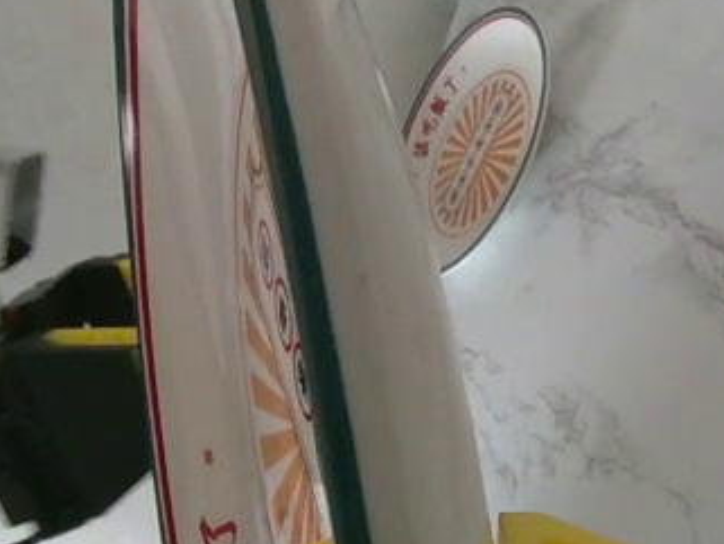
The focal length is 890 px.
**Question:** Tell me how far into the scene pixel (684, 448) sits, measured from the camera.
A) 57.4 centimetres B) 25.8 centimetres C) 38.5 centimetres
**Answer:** C) 38.5 centimetres

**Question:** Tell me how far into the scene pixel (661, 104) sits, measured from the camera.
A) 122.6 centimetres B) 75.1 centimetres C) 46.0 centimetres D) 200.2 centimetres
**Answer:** C) 46.0 centimetres

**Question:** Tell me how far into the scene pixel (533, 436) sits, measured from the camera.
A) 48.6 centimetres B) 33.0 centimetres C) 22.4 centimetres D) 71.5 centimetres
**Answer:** A) 48.6 centimetres

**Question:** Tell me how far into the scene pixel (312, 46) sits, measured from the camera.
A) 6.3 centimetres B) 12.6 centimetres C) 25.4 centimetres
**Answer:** A) 6.3 centimetres

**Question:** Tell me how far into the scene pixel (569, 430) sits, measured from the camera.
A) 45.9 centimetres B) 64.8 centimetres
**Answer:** A) 45.9 centimetres

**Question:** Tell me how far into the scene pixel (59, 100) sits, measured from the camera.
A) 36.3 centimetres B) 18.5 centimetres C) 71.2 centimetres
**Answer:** C) 71.2 centimetres

